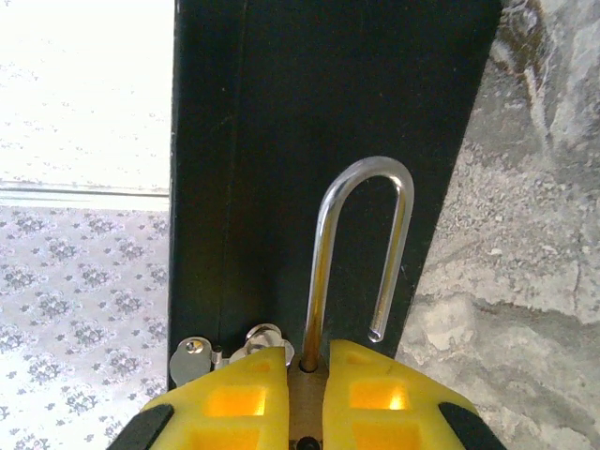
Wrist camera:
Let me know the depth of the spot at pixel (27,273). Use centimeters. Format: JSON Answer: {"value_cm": 70.7}
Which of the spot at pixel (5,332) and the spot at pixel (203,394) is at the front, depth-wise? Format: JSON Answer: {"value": "spot at pixel (203,394)"}
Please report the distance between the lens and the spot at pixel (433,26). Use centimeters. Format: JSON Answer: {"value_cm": 9.2}
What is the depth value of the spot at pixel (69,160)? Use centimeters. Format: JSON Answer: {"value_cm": 70.5}
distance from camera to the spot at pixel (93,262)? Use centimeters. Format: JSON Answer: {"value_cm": 75.4}
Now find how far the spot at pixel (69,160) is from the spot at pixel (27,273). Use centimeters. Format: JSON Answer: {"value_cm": 23.5}
